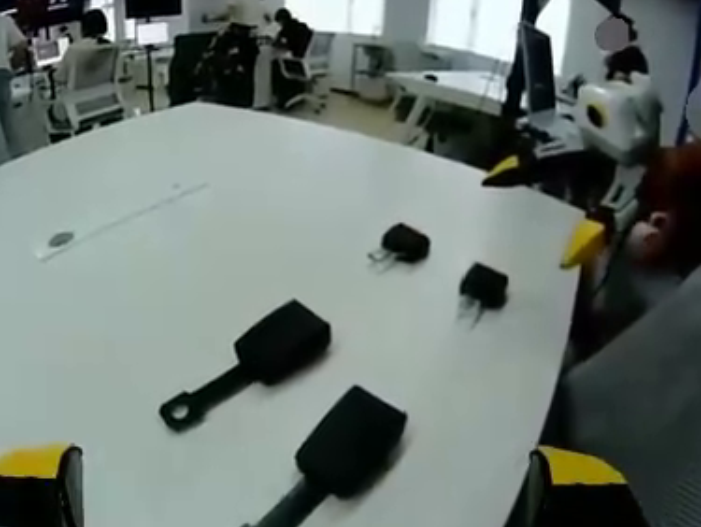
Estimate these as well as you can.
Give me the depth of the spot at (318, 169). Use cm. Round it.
Around 69 cm
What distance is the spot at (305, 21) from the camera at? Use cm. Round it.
Around 450 cm
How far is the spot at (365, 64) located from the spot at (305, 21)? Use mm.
Around 1137 mm
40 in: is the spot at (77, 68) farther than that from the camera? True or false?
True
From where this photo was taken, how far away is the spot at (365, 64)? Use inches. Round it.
Around 169 in
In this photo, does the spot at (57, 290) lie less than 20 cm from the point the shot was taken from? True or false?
False
